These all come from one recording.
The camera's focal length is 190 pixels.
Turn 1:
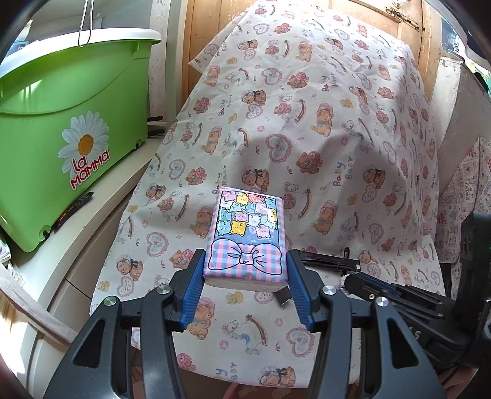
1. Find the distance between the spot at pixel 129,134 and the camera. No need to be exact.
around 33 cm
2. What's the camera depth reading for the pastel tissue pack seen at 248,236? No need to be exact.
around 12 cm
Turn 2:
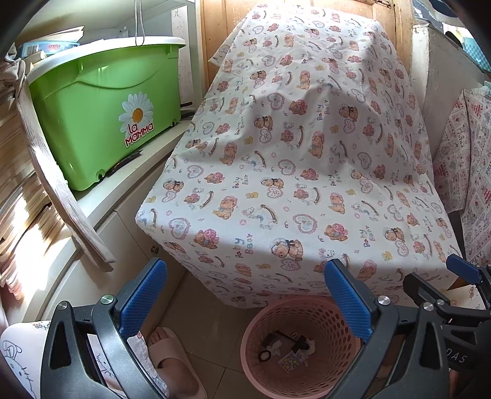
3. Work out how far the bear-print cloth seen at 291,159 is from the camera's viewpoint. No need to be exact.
around 33 cm
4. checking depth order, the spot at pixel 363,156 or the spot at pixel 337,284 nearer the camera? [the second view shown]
the spot at pixel 337,284
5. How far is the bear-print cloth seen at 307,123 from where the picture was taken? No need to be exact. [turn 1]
around 22 cm
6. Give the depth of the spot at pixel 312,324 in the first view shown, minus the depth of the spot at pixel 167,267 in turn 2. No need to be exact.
-44 cm
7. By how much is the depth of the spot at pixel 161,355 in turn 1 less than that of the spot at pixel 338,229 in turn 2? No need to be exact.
19 cm
